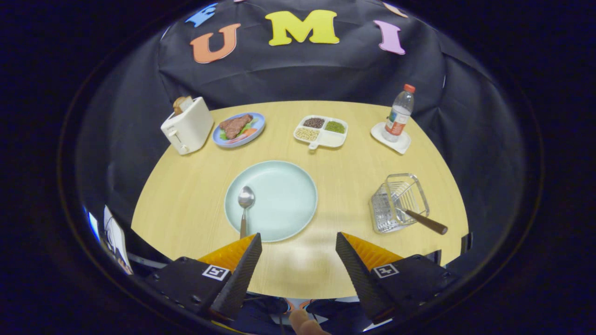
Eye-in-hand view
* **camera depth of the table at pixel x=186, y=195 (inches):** 13.0
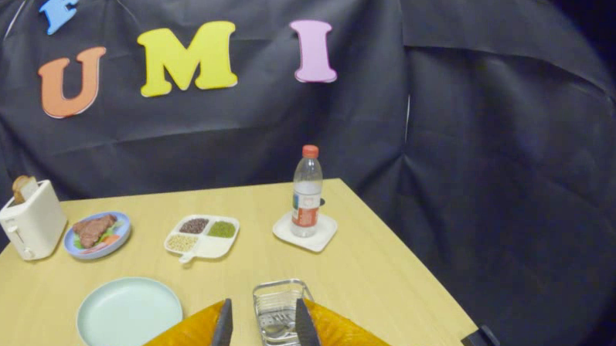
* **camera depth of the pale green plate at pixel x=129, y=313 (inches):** 10.3
